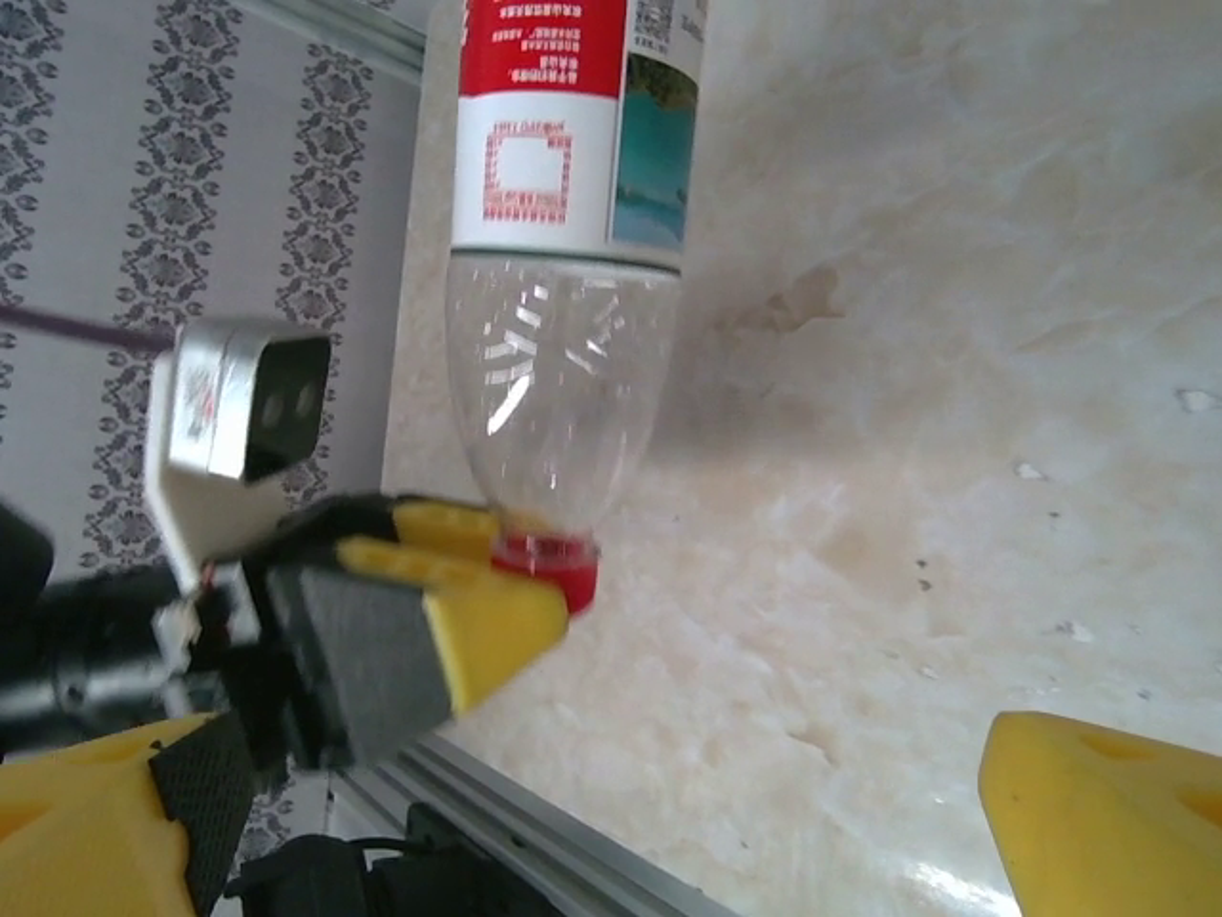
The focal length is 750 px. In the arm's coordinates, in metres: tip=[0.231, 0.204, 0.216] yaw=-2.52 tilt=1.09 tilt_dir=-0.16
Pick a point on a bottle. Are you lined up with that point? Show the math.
Bottle: pixel (579, 94)
Going straight down, the gripper lands at: (1190, 684)
Error right in the image ~ -0.043 m
Error up in the image ~ 0.134 m
Image right, in the arm's axes = (cos(yaw), sin(yaw)) = (cos(-2.52), sin(-2.52)) = (-0.813, -0.582)
Image up, in the arm's axes = (-sin(yaw), cos(yaw)) = (0.582, -0.813)
Move = error right * image right + error up * image up = -0.043 * (-0.813, -0.582) + 0.134 * (0.582, -0.813) = (0.113, -0.084) m
Target = tip + move = (0.231, 0.204) + (0.113, -0.084) = (0.344, 0.120) m
Distance to move = sqrt(0.113**2 + (-0.084)**2) = 0.141 m
Lined up (within 0.02 m)? 0.141 >= 0.02, so no
